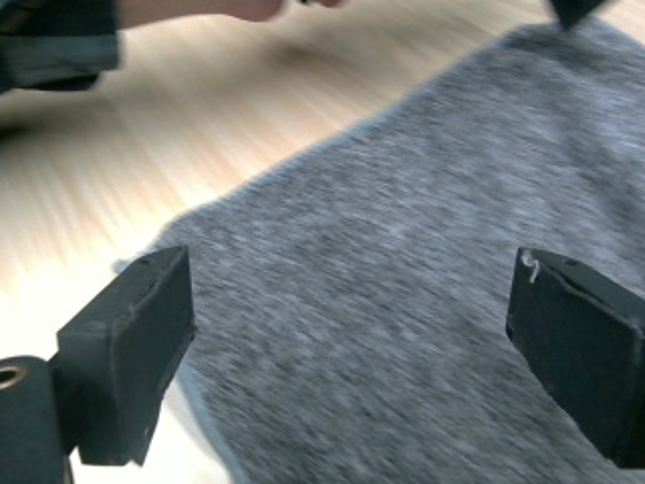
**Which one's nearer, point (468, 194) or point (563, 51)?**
point (468, 194)

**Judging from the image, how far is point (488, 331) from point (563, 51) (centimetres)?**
18.0 cm

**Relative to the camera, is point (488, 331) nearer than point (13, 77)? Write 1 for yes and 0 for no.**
1

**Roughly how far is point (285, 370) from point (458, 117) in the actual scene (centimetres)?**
14.8 cm

